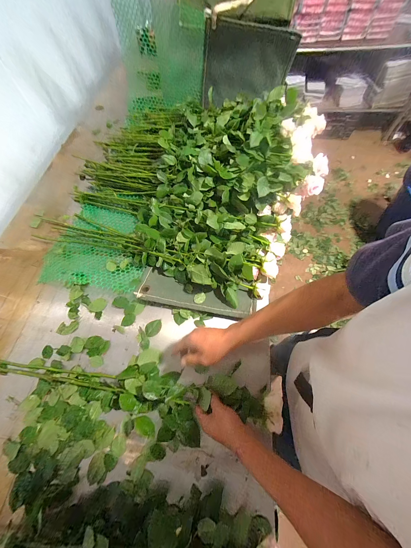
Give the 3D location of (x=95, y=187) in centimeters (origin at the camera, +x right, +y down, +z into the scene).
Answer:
(-44.6, -34.9, 82.4)

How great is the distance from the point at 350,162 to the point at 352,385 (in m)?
2.24

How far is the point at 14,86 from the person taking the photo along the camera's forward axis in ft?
2.92

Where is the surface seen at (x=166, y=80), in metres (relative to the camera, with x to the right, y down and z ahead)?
(-0.165, -0.824, 0.870)

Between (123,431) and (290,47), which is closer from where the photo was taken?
(123,431)

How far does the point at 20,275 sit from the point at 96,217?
0.31 metres

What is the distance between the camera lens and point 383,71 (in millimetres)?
1532

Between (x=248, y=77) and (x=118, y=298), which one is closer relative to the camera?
(x=118, y=298)

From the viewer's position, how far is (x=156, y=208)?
68.5 cm

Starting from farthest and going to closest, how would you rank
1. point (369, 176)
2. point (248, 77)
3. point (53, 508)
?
point (369, 176), point (248, 77), point (53, 508)

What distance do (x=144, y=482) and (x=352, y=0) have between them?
2597mm

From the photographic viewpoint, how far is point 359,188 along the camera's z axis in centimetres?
170.7

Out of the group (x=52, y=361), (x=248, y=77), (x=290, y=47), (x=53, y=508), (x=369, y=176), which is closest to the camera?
(x=53, y=508)

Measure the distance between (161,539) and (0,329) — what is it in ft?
2.09

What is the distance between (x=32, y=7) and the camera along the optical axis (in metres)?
1.01

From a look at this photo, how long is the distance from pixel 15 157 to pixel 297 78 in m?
2.10

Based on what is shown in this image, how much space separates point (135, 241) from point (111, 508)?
24.95 inches

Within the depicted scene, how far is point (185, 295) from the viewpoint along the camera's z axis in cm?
59.5

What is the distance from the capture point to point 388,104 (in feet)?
5.59

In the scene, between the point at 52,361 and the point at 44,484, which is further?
the point at 52,361

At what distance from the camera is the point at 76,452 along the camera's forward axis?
449mm

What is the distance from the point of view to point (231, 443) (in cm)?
36.8

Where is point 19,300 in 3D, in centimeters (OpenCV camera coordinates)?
(-57.1, 8.0, 62.7)
